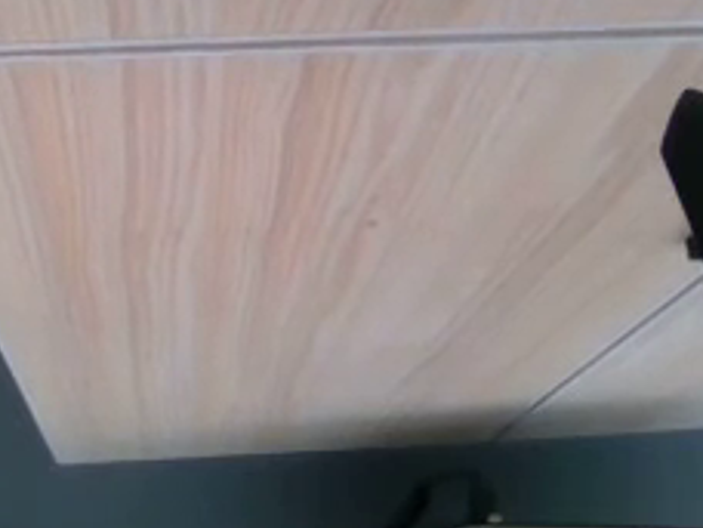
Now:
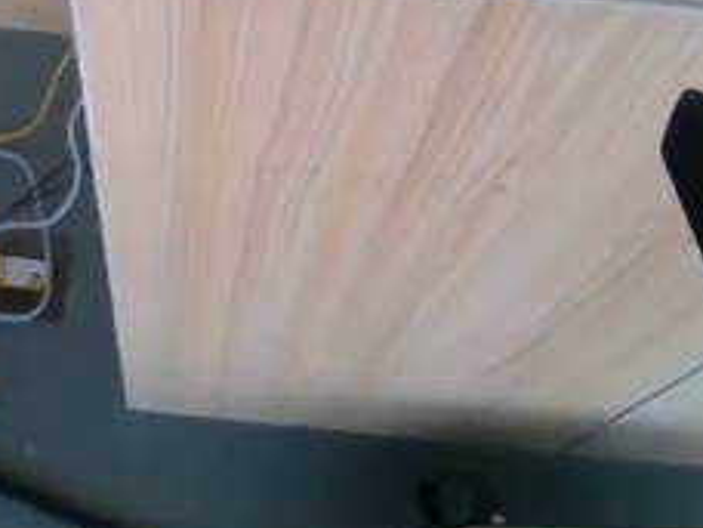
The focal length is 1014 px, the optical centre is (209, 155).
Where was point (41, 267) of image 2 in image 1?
out of view
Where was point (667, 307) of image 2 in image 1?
[561, 303]
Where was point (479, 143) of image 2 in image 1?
[337, 186]
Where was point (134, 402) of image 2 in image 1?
[61, 457]
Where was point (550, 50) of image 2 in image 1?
[384, 96]
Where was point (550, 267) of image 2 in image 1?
[438, 284]
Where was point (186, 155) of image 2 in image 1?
[45, 235]
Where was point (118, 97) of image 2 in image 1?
out of view
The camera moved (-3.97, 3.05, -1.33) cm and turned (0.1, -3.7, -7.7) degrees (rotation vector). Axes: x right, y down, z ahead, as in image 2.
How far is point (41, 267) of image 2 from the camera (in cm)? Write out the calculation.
In image 1: out of view, so can't triangulate
Depth ≈ 104.5 cm
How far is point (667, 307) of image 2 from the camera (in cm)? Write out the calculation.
In image 1: (561, 303)
Lens distortion: small
With the camera's turn undone = (561, 303) rotated by (-0.1, 3.7, 7.7) degrees = (612, 360)
Disparity in x = 612 - 667 = -55 px
Pixels from centre = 612 - 209 = 403 px
Depth = (focal length * move right - pixels from centre * move ahead) / disparity = (1014 * (-3.97) - 403 * (-1.33)) / (-55) = (-4025.58 - (-535.99)) / (-55) = -3489.59 / (-55) = 63.4 cm
